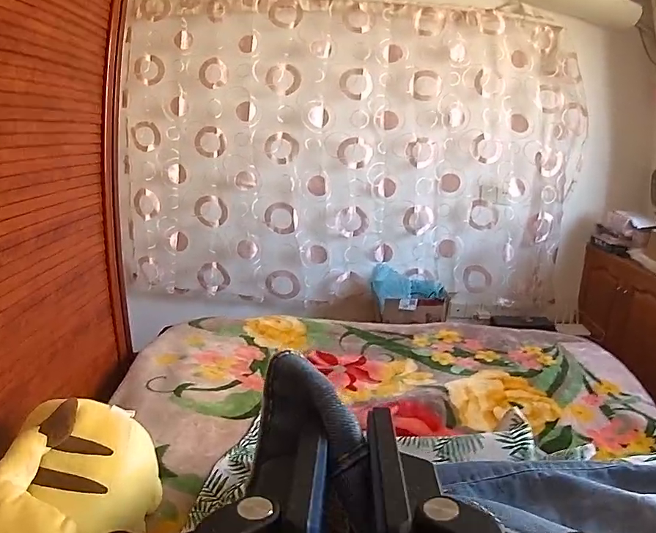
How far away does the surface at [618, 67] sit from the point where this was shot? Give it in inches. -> Looking through the camera, the surface at [618, 67] is about 67.7 in away.
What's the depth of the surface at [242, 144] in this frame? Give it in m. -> The z-distance from the camera to the surface at [242, 144] is 1.801 m.
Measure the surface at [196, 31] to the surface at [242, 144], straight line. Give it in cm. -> The direct distance between the surface at [196, 31] and the surface at [242, 144] works out to 52.6 cm.
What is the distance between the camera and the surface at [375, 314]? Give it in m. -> The estimated depth of the surface at [375, 314] from the camera is 1.948 m.
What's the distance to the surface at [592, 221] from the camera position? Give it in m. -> The z-distance from the camera to the surface at [592, 221] is 1.894 m.
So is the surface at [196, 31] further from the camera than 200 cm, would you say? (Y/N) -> N
